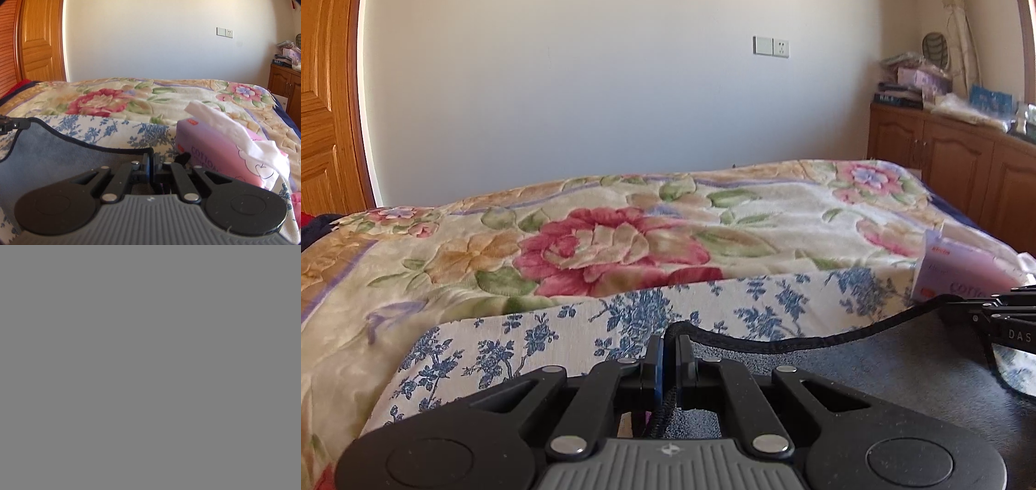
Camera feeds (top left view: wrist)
depth at the pink tissue box at (225, 153) (cm) = 13.2
the spot at (135, 171)/the spot at (80, 106) farther from lens = spot at (80, 106)
nearer of the spot at (109, 121) and the spot at (121, 73) = spot at (109, 121)
the spot at (182, 21) camera distance (cm) = 106.6
the spot at (260, 94) z-depth (cm) = 50.3
